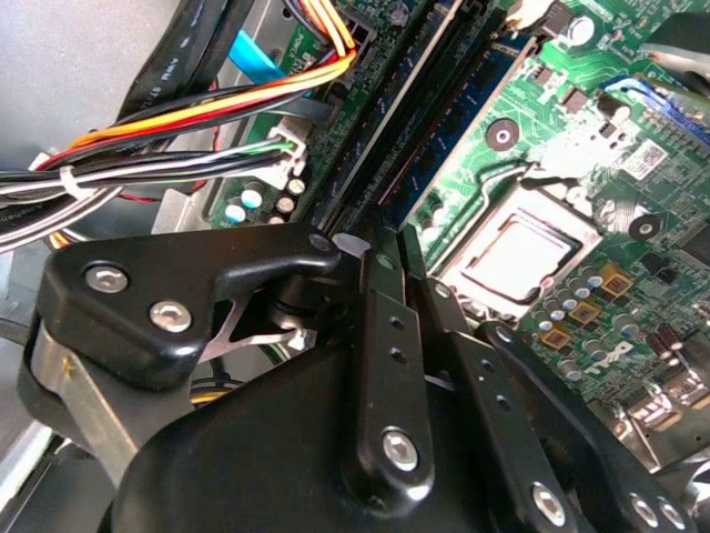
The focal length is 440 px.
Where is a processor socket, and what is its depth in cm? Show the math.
Position in the image: (528, 243)
Edge pixels: (471, 299), (566, 205)
Apparent size = √((566 − 471)² + (299 − 205)²) = 134 px
Physical size ≈ 5.5 cm
Distance from the camera = focal length × physical size ÷ apparent size = 440 × 5.5 ÷ 134 = 18.1 cm
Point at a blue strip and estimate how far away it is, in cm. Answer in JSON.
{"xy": [247, 56], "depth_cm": 11.0}
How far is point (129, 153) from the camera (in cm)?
11.4
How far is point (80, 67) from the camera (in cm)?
16.5
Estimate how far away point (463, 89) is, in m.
0.139
